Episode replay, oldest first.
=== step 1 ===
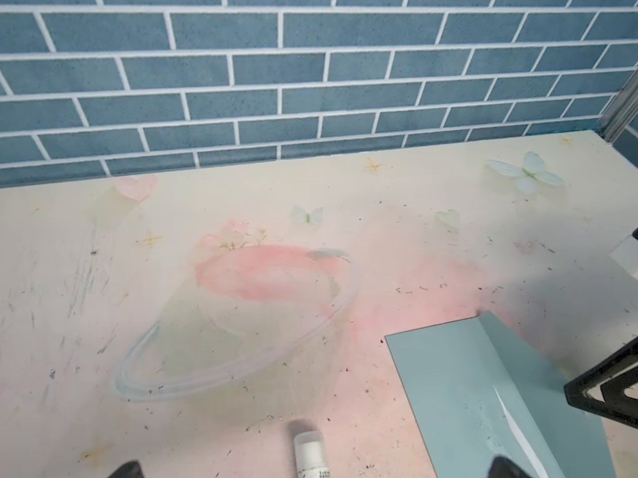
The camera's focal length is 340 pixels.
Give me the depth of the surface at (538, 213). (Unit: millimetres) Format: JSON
{"estimate_mm": 510}
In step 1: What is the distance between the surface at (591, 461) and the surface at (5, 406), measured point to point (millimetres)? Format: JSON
{"estimate_mm": 521}
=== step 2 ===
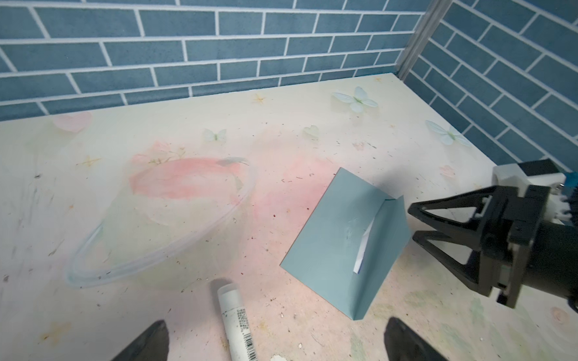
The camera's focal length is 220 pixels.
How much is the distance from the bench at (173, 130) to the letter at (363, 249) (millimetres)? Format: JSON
{"estimate_mm": 374}
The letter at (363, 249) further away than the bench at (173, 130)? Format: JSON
{"estimate": false}
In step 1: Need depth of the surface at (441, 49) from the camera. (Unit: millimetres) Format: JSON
{"estimate_mm": 512}
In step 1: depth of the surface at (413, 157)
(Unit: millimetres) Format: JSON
{"estimate_mm": 568}
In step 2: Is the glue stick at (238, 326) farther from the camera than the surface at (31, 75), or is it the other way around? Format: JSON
{"estimate": "surface at (31, 75)"}
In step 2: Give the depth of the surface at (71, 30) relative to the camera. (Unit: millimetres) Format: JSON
{"estimate_mm": 326}
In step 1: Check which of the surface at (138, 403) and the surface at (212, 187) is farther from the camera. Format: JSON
{"estimate": "surface at (212, 187)"}
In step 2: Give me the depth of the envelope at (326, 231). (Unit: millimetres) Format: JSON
{"estimate_mm": 336}
